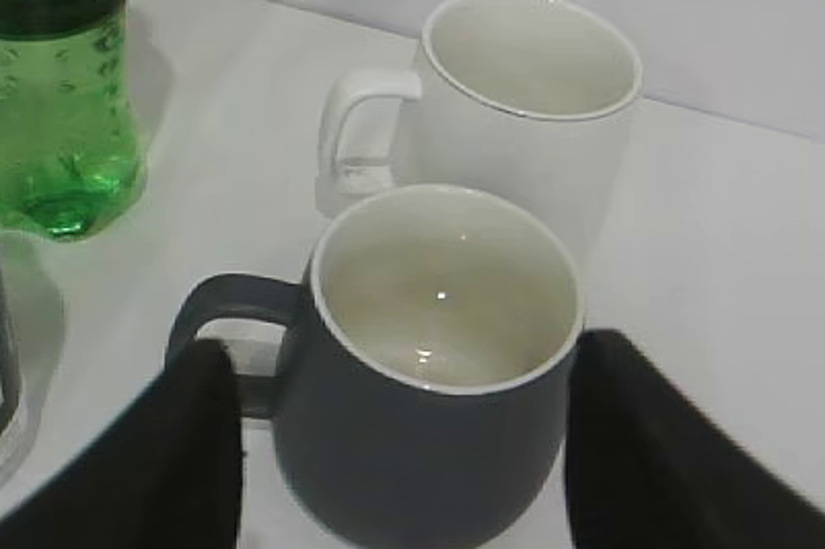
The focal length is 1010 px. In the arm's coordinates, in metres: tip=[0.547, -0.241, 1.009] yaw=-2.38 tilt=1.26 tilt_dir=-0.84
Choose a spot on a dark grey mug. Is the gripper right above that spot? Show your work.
Dark grey mug: at (412, 395)
Where the gripper would land: below the image
Gap right in the image ≈ 0.011 m
Gap up in the image ≈ 0.075 m
Image right, in the arm's axes = (cos(yaw), sin(yaw)) = (cos(-2.38), sin(-2.38)) = (-0.724, -0.690)
Image up, in the arm's axes = (-sin(yaw), cos(yaw)) = (0.690, -0.724)
Move = gap right × image right + gap up × image up = 0.011 × (-0.724, -0.690) + 0.075 × (0.690, -0.724) = (0.044, -0.062) m
Goal = tip + move = (0.547, -0.241) + (0.044, -0.062) = (0.591, -0.303) m
Distance to move = √(0.044² + (-0.062)²) = 0.076 m
Lined up (within 0.02 m)? 0.076 ≥ 0.02, so no
